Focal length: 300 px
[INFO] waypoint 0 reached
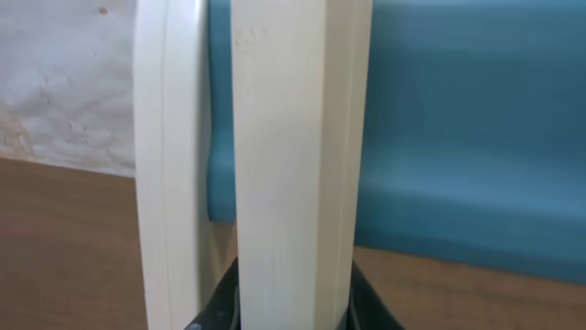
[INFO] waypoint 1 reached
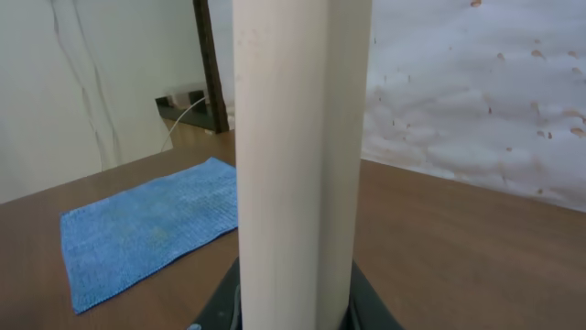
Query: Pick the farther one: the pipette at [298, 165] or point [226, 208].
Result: point [226, 208]
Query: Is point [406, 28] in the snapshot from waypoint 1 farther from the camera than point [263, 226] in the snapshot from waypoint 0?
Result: yes
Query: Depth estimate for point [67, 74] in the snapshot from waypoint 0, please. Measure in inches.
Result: approximately 17.8 inches
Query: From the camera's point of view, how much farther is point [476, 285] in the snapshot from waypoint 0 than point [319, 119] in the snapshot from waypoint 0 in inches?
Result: approximately 10.4 inches
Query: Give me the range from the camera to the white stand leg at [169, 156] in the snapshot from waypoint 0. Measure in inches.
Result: approximately 3.4 inches
